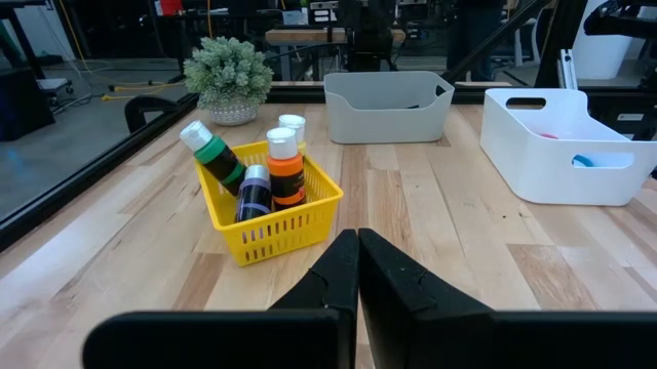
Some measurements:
Which object, the spiky green plant at (227, 72) or the yellow basket at (268, 236), has more distance to the camera? Format: JSON
Answer:
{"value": "spiky green plant"}
Judging by the image, how wide do you think the white bin at (371, 97) is (mm)? Format: JSON
Answer:
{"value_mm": 181}
distance from camera to the white bin at (371, 97) (mm)? Format: JSON
Answer:
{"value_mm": 611}
60 millimeters wide hole, the spiky green plant at (227, 72) pass or not
Format: JSON
Answer:
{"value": false}
